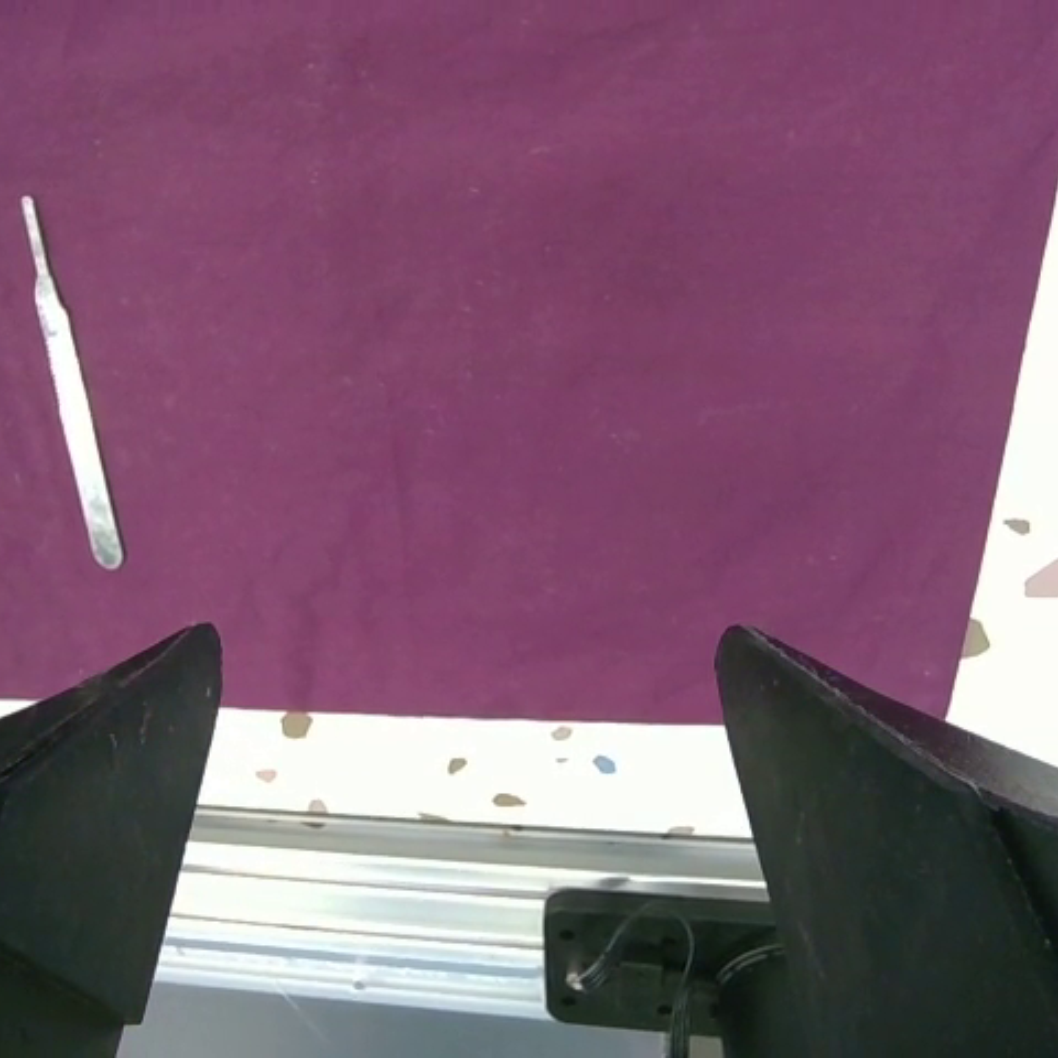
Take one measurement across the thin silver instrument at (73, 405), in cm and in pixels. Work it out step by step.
True span ≈ 12.5 cm
Edges: (25, 196), (111, 568)
Span in the image = √((111 - 25)² + (568 - 196)²) = 382 px
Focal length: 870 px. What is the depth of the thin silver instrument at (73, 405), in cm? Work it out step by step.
Distance = focal length · true span / span in the image = 870 · 12.5 / 382 = 28.5 cm
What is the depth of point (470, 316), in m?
0.25
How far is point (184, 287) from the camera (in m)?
0.26
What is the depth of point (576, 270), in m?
0.24
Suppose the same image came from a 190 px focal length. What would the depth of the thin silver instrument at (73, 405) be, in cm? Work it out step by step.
Distance = focal length · true span / span in the image = 190 · 12.5 / 382 = 6.2 cm
